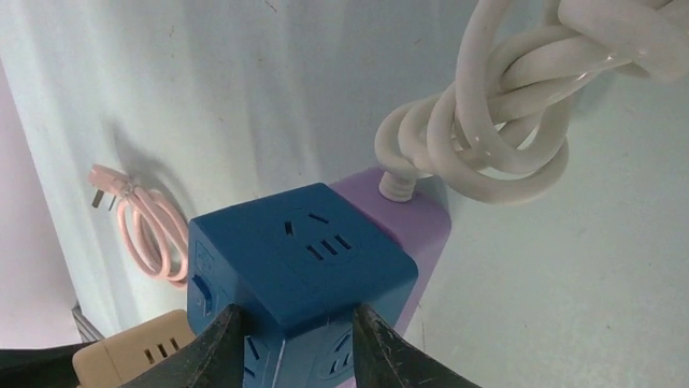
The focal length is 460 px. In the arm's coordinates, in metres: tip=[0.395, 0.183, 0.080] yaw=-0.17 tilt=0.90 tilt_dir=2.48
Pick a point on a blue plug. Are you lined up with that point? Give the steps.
Blue plug: at (293, 258)
Going straight down, the gripper lands at: (300, 314)
Error right in the image ~ -0.006 m
Error up in the image ~ 0.017 m
Image right, in the arm's axes = (cos(yaw), sin(yaw)) = (cos(-0.17), sin(-0.17)) = (0.986, -0.169)
Image up, in the arm's axes = (-sin(yaw), cos(yaw)) = (0.169, 0.986)
Move = error right * image right + error up * image up = -0.006 * (0.986, -0.169) + 0.017 * (0.169, 0.986) = (-0.003, 0.018) m
Goal = tip + move = (0.395, 0.183) + (-0.003, 0.018) = (0.392, 0.201) m
Length of the move = sqrt((-0.003)**2 + 0.018**2) = 0.018 m
Lined up (within 0.02 m)? 0.018 < 0.02, so yes
